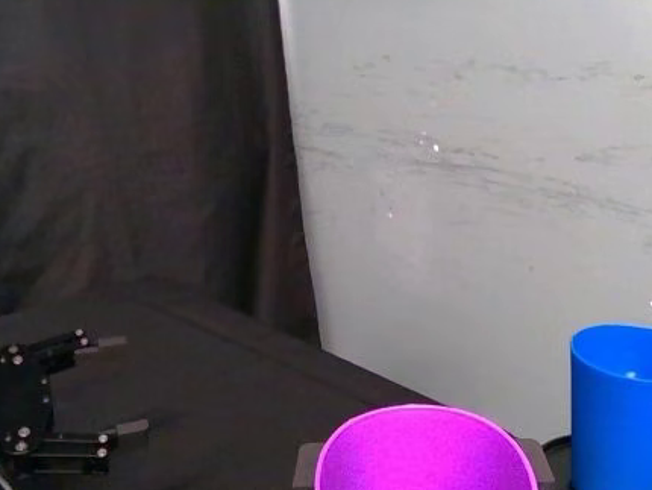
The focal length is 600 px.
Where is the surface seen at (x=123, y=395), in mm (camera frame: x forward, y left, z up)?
(594, 197, -147)

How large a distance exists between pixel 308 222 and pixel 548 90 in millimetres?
514

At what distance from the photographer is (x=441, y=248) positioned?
86.6cm

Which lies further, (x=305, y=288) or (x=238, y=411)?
(x=305, y=288)

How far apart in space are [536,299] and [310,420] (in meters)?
0.38

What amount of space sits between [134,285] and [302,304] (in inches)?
11.60

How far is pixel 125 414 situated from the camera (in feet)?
1.84

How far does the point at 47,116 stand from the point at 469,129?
53.9 centimetres

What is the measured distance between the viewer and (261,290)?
1049 millimetres

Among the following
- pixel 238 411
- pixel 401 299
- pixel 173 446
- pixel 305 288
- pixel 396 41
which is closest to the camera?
pixel 173 446

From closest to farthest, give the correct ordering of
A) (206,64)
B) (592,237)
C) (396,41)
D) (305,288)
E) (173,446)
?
(173,446) → (592,237) → (396,41) → (206,64) → (305,288)

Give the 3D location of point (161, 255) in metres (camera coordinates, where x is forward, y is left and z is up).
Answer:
(0.909, 0.242, -0.017)

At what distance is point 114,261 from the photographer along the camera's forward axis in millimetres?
873

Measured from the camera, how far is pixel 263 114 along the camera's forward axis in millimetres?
983

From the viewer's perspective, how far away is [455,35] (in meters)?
0.77

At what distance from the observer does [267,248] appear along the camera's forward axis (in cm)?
103.7

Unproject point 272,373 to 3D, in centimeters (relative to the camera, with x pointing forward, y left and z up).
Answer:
(62.0, 5.5, -13.4)

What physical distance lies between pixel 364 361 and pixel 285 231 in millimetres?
272

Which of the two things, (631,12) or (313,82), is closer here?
(631,12)

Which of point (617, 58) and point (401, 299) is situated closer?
point (617, 58)

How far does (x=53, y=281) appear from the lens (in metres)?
0.83

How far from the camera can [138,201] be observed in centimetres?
87.4

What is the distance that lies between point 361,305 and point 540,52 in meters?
0.52
